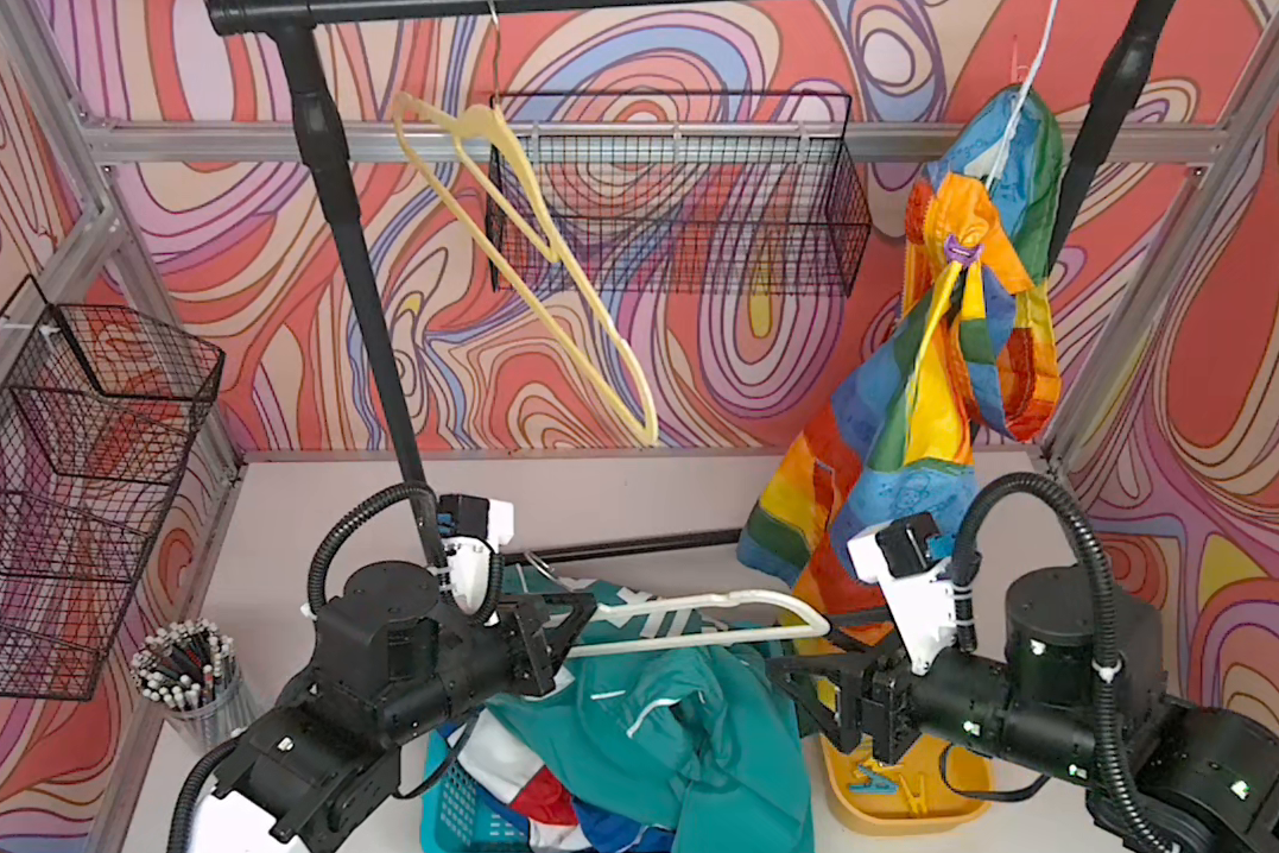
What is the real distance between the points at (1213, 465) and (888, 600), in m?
0.651
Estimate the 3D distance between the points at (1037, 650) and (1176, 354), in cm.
78.3
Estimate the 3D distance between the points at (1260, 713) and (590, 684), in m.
0.685
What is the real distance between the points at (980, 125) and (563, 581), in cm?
53.7
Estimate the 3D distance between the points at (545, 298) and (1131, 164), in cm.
66.9
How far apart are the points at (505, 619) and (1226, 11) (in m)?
0.891
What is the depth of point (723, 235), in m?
1.026
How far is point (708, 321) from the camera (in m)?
1.110
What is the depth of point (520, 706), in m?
0.805
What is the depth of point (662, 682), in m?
0.731
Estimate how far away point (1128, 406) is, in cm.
111.3
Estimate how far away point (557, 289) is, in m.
1.077
